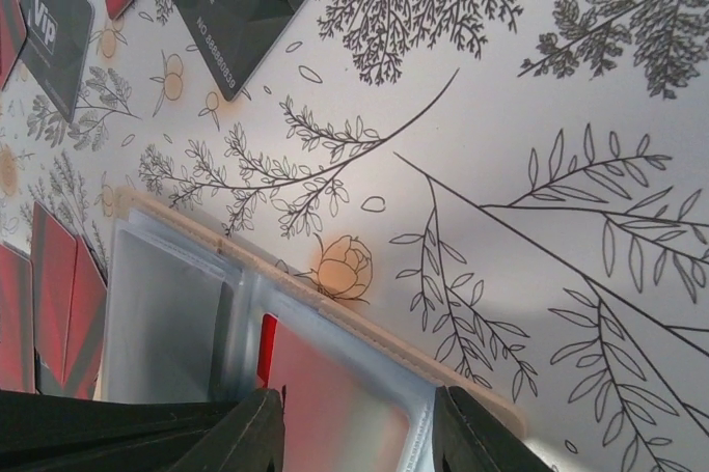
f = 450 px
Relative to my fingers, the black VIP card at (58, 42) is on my left.
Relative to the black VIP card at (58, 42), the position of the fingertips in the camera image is lower.
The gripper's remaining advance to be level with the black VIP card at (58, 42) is 14 cm.
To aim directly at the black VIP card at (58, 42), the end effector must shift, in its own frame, up.
